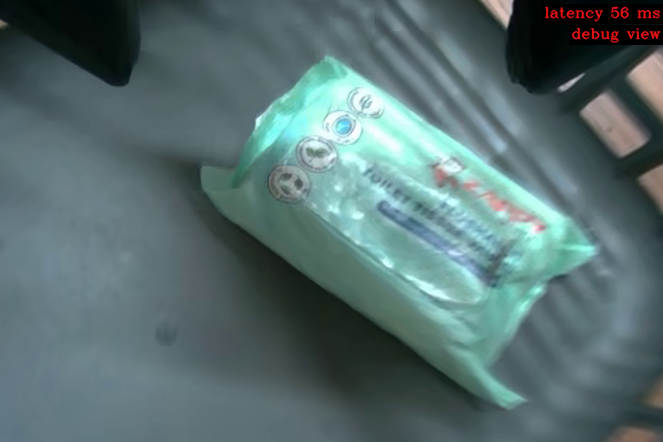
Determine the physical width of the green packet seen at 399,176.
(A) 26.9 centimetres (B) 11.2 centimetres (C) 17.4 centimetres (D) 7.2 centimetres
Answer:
(D) 7.2 centimetres
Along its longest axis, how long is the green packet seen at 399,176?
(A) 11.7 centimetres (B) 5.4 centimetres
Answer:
(A) 11.7 centimetres
